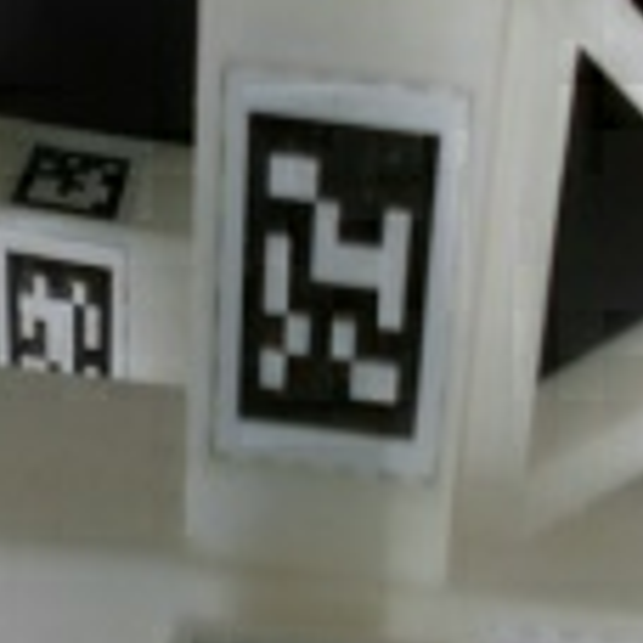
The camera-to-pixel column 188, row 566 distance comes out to 10.2 cm.
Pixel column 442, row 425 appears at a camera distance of 10.2 cm.
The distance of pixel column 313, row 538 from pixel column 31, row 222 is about 8.5 cm.
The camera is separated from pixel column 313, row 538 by 10.4 cm.
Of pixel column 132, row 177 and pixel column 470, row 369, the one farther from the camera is pixel column 132, row 177.
